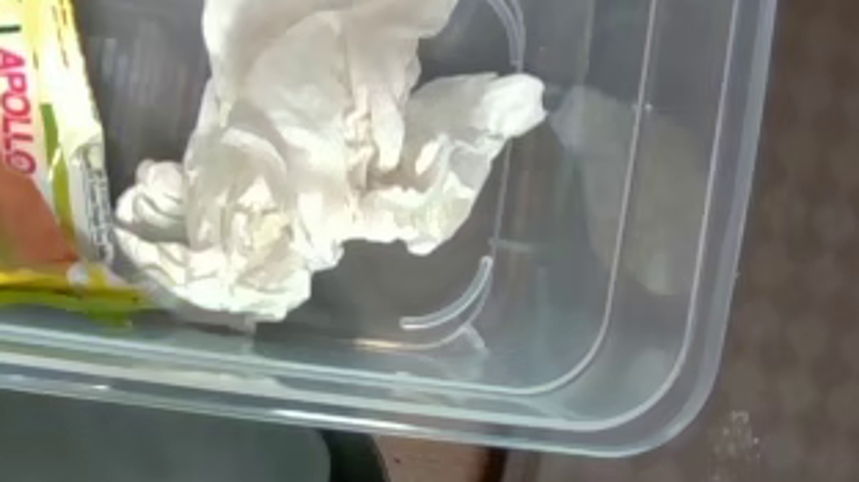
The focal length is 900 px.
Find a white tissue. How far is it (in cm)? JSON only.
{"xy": [337, 158], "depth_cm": 20.4}
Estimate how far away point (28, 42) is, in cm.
22.2
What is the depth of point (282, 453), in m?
0.252
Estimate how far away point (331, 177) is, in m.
0.206
